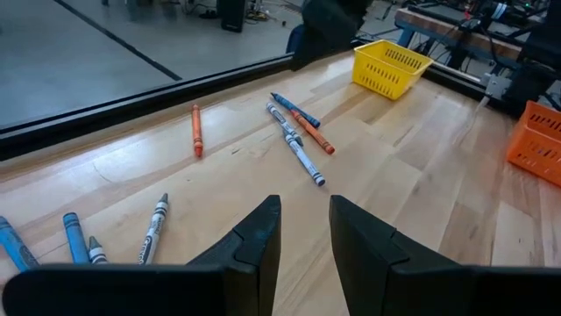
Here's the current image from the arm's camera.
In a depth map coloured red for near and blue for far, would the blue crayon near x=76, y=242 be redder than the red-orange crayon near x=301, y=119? Yes
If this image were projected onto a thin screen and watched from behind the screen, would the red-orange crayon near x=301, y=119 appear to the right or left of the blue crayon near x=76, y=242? Left
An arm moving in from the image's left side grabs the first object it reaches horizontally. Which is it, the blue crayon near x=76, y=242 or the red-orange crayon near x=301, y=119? The blue crayon
